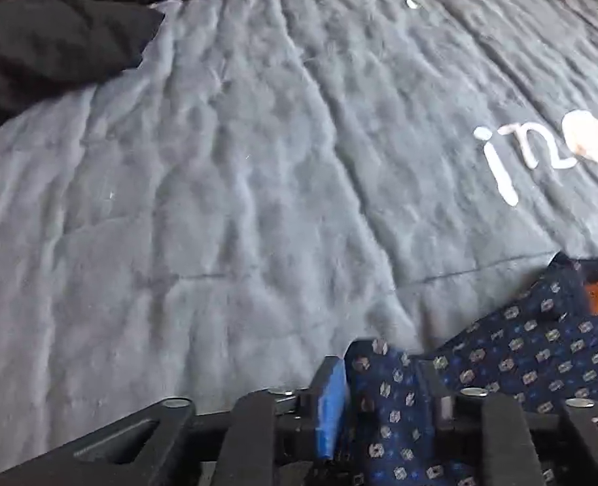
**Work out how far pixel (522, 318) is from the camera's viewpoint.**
About 20.3 cm

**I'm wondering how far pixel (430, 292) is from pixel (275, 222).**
About 9.2 cm

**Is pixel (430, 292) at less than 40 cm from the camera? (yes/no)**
Yes

